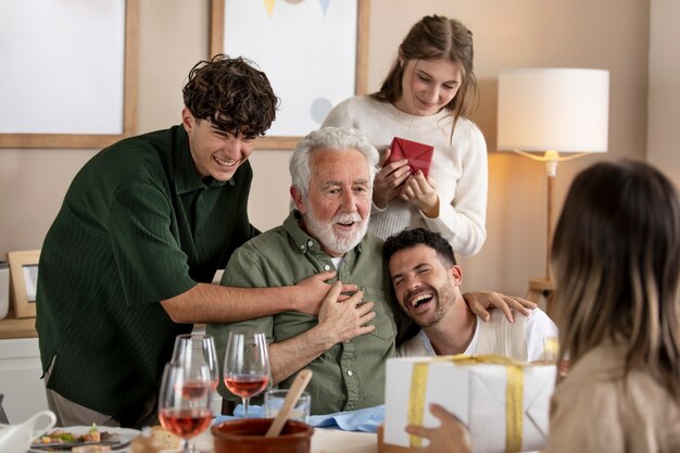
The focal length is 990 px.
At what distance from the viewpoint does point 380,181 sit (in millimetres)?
3061

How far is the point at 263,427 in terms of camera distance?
1.71m

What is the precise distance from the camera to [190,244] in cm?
268

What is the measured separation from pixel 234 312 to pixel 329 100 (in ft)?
7.13

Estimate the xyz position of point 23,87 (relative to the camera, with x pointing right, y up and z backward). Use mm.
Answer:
(-1216, 534, -3818)

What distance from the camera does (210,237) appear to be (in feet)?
9.04

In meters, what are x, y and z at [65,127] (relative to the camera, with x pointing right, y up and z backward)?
(-1.08, 0.39, -3.93)

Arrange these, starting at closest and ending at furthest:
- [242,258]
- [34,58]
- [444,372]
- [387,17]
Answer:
[444,372]
[242,258]
[34,58]
[387,17]

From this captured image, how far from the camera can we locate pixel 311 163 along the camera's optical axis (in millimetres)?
2711

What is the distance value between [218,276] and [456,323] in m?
1.66

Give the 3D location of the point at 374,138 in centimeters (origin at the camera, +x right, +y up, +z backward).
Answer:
(11, 28, -316)

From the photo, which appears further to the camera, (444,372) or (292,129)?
(292,129)

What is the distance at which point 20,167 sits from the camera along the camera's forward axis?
3848 mm

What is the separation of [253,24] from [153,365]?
202 centimetres

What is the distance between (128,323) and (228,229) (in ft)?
1.29

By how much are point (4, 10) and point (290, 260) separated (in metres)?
1.81

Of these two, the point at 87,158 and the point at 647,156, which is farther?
the point at 647,156

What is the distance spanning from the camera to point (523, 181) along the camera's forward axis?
16.5 ft

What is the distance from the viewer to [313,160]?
2709 millimetres

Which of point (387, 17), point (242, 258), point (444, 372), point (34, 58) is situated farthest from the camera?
point (387, 17)

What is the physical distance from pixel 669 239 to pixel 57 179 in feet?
9.85

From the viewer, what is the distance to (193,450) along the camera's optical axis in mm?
1859

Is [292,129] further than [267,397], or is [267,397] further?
[292,129]
